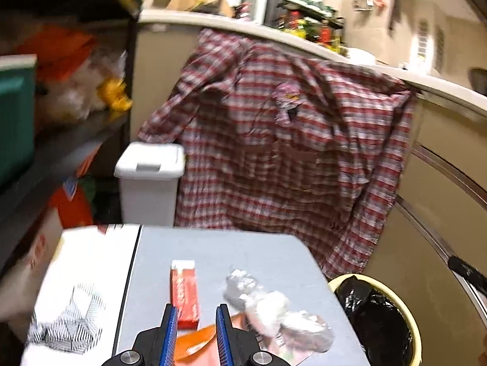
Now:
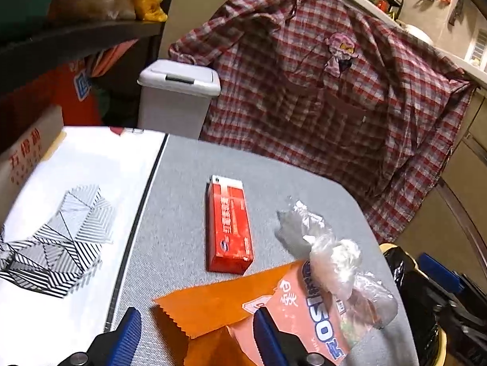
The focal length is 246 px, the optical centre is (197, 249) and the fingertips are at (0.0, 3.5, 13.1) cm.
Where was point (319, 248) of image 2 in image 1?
[249, 303]
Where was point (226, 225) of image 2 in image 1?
[180, 299]
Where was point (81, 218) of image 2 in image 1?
[87, 304]
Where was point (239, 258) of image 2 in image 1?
[189, 320]
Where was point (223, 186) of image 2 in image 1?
[179, 270]
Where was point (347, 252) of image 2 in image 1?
[272, 303]
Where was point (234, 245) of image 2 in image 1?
[186, 311]
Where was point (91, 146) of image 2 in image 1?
[85, 246]
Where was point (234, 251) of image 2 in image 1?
[185, 315]
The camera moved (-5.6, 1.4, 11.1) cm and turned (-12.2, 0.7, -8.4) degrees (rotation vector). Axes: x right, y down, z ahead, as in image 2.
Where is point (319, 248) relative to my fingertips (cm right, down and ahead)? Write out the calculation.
Match in image 1: (249, 303)
Lens distortion: too large to triangulate
Depth ≈ 20.6 cm
Right of the camera ≈ 11.2 cm
Down from the camera ≈ -0.1 cm
From the fingertips = (right, down, depth) - fingertips = (11.2, -0.1, 20.6) - (0.0, 3.5, 13.1) = (11.2, -3.6, 7.5) cm
Between the fingers? no
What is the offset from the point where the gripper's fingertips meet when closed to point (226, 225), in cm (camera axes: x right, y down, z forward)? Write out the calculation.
Match in image 1: (180, 299)
Lens distortion: small
With the camera's turn undone = (180, 299) rotated by (12.2, -0.7, 8.4) degrees = (174, 243)
Parallax in x = 174 - 226 = -52 px
Pixels from centre = 174 - 197 = -23 px
Depth = (focal length * move right - pixels from centre * move ahead) / parallax = (246 * (-5.6) - (-23) * 11.1) / (-52) = (-1377.6 - (-255.3)) / (-52) = -1122.3 / (-52) = 21.6 cm
Right of the camera = (x - centre x) * depth / focal length = (226 - 197) * 21.6 / 246 = 2.5 cm
Down from the camera = (y - centre y) * depth / focal length = (225 - 249) * 21.6 / 246 = -2.1 cm
From the fingertips = (right, down, depth) - fingertips = (2.5, -2.1, 21.6) - (0.0, 3.5, 13.1) = (2.5, -5.6, 8.5) cm
Between the fingers? no
